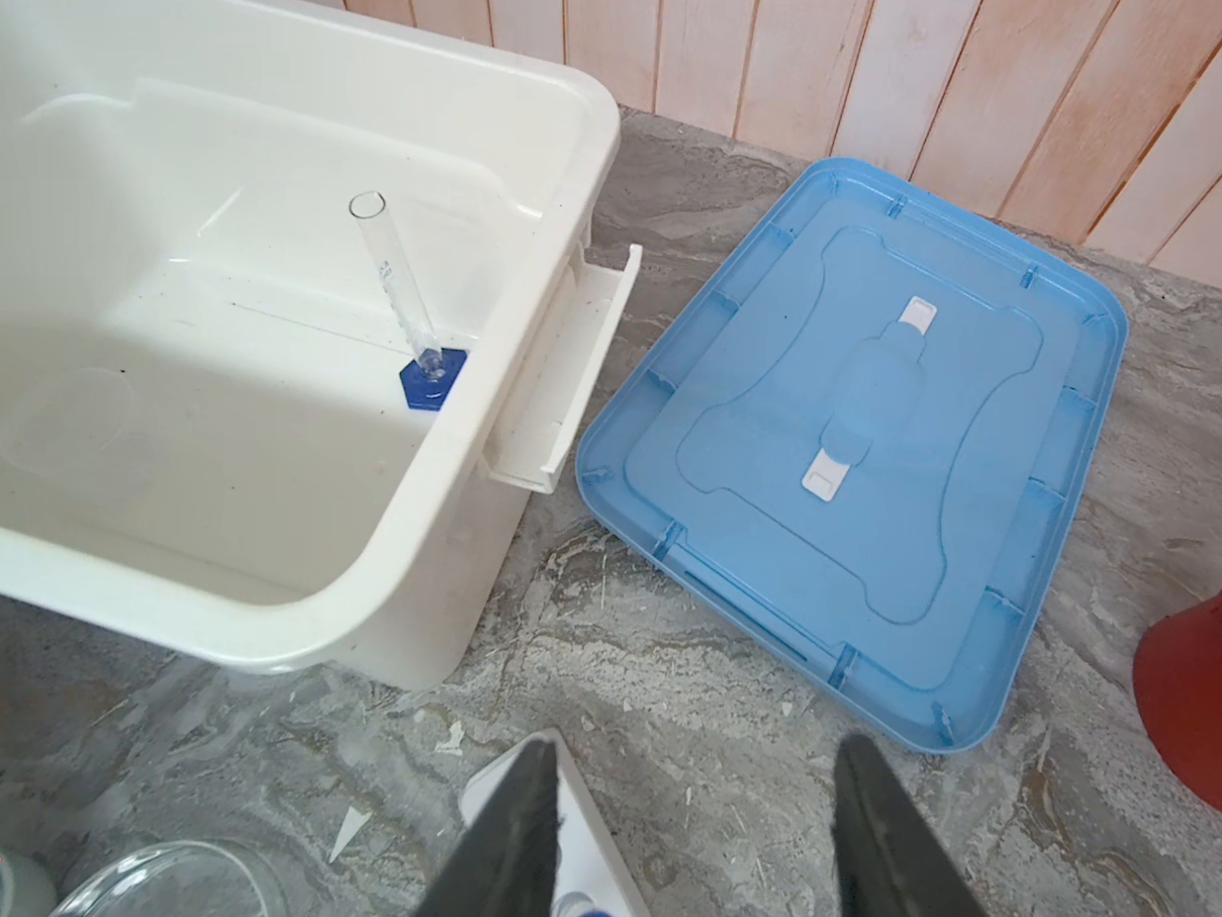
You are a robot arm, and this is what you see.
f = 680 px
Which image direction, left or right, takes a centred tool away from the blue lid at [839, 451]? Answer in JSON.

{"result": "left"}

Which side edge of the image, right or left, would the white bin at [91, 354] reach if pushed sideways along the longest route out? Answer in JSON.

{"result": "right"}

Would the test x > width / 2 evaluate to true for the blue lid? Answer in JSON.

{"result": "yes"}

